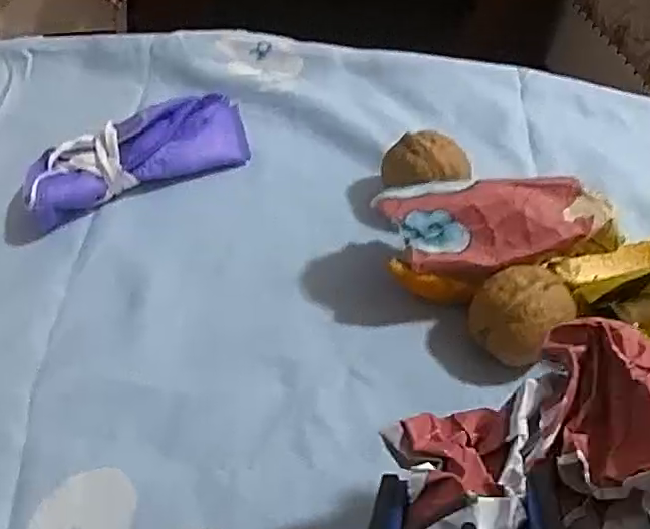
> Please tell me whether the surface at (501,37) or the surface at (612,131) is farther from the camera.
the surface at (501,37)
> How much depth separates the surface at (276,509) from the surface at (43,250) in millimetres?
67 mm
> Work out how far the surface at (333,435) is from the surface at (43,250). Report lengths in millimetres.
138 mm
